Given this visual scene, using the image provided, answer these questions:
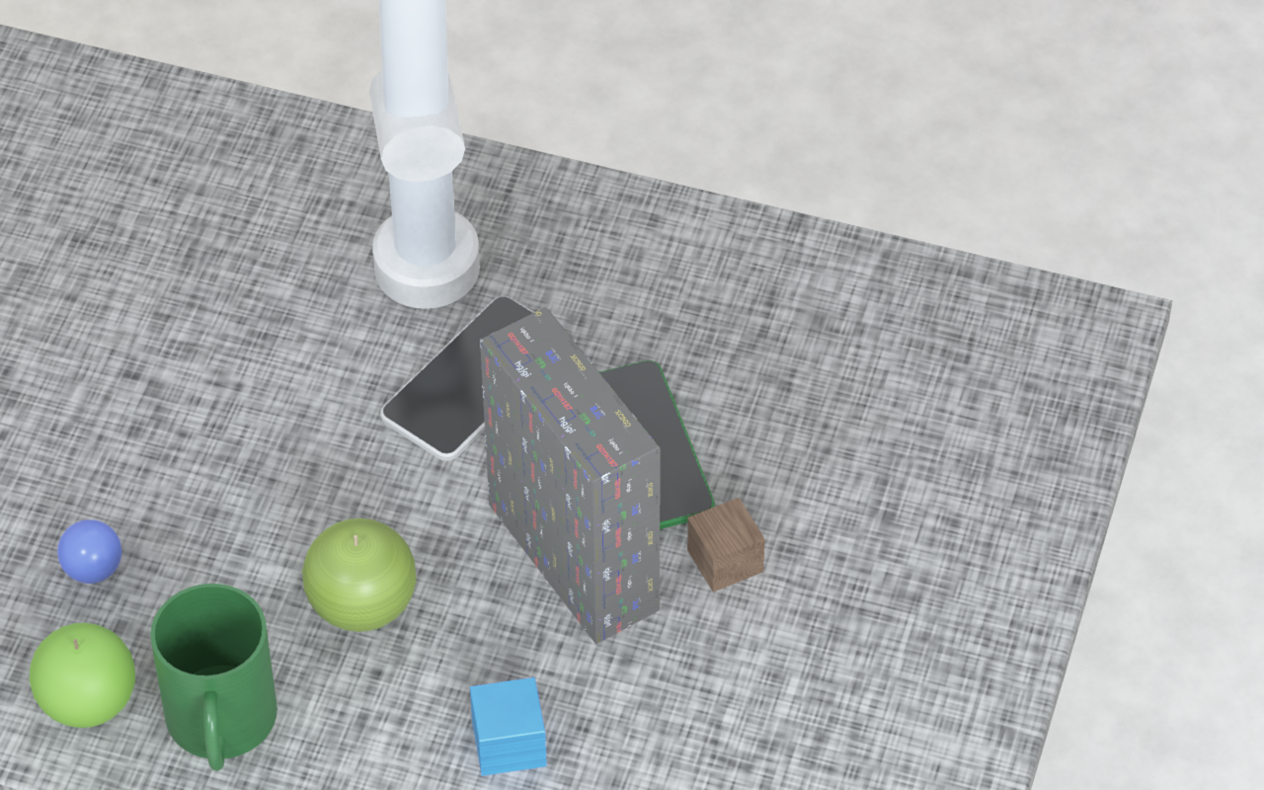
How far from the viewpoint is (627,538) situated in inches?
111.99

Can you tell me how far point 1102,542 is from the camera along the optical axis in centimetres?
299.8

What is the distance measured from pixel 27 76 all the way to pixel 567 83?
118.0 centimetres

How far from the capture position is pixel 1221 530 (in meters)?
3.997

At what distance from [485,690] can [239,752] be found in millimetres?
185

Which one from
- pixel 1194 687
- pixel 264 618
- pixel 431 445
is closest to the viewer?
pixel 264 618

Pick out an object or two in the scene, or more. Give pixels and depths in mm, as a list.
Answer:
- ball (89, 551): 2926 mm
- mug (214, 671): 2907 mm

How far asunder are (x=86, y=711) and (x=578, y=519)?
37.7 cm

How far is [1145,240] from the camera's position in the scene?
4.227 metres

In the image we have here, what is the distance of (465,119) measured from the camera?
170.63 inches

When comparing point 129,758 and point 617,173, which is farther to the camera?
point 617,173

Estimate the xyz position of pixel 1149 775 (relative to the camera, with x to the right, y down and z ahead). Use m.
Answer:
(0.497, 0.365, 3.822)

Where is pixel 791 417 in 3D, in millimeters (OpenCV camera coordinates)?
(122, 17, 3053)

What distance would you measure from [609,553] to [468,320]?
1.103 ft

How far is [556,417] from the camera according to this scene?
2799mm

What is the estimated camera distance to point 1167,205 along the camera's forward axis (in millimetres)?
4257

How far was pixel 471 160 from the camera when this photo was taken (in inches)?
126.45
